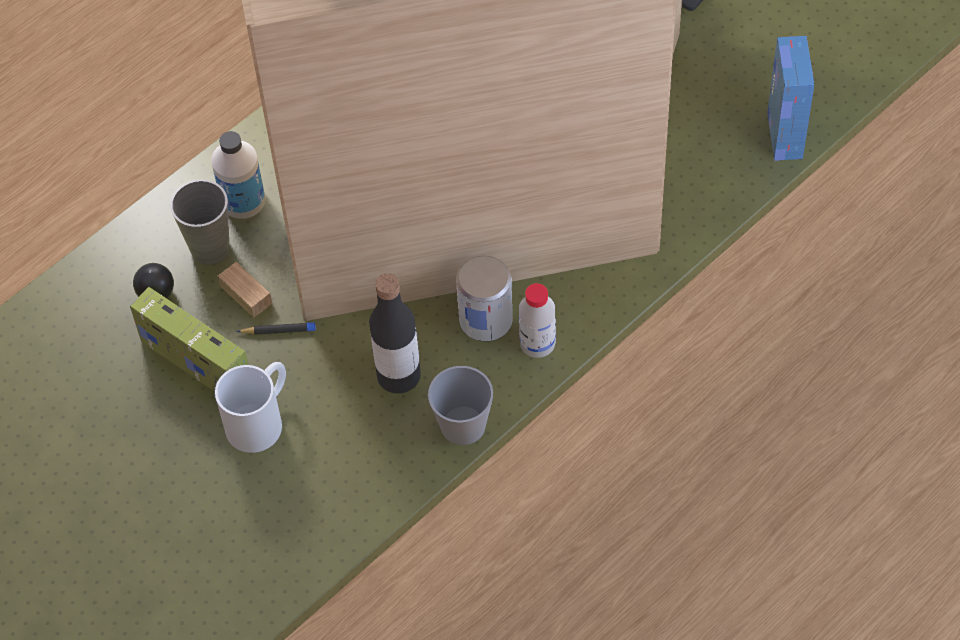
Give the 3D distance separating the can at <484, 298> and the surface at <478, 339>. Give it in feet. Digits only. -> 0.3
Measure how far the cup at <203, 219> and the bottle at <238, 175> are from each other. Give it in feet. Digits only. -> 0.3
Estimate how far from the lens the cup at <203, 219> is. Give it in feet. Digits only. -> 10.1
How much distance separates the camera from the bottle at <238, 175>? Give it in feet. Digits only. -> 9.9
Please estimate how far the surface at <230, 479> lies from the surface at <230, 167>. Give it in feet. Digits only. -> 1.5
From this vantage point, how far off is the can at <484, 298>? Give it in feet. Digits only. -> 9.5
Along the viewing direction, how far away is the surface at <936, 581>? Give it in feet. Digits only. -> 12.2
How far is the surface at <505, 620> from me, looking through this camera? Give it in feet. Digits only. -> 12.2
